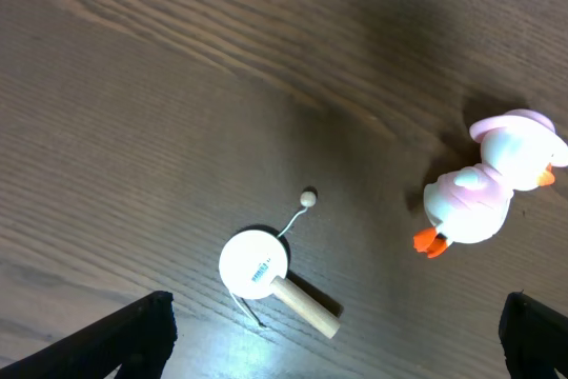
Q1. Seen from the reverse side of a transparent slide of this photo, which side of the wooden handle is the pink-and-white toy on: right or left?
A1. left

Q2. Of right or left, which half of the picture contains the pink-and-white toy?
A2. right

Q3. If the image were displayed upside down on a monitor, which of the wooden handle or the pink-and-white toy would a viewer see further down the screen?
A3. the pink-and-white toy

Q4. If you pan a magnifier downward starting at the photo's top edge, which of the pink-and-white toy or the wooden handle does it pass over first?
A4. the pink-and-white toy

